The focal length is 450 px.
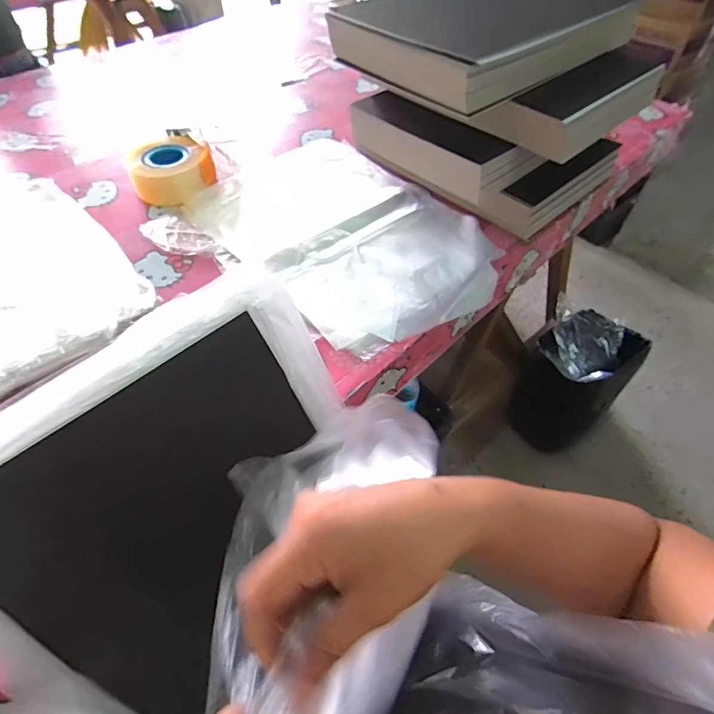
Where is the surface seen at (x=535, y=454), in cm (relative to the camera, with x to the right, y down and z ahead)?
(54.5, 29.6, 137.6)

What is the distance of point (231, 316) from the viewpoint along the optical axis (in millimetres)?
371

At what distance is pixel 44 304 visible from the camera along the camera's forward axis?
54.8cm

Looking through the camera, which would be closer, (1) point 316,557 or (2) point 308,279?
(1) point 316,557

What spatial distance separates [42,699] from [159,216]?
61.4 centimetres

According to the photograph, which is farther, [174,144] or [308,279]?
[174,144]

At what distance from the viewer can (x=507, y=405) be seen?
4.507ft

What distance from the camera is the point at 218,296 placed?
38.0 centimetres

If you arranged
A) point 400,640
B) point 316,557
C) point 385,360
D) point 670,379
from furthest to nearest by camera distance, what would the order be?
point 670,379 > point 385,360 > point 400,640 > point 316,557

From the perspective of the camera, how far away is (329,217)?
711 mm

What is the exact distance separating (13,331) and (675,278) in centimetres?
239.4

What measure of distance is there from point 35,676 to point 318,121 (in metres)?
0.949

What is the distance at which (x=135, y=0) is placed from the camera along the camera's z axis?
1835 mm

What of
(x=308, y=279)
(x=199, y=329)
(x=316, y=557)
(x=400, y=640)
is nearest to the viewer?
(x=316, y=557)

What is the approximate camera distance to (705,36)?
146.4 centimetres

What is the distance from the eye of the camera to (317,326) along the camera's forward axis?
55.9 centimetres

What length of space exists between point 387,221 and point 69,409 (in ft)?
1.699

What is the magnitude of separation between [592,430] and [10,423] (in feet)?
4.764

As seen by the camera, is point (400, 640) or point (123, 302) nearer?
point (400, 640)

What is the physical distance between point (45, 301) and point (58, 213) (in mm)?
202

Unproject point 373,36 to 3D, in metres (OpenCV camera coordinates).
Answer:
(0.021, -0.408, 0.573)

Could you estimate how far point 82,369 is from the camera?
0.350 metres

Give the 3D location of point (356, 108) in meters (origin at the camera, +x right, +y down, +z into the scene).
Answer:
(0.000, -0.379, 0.689)
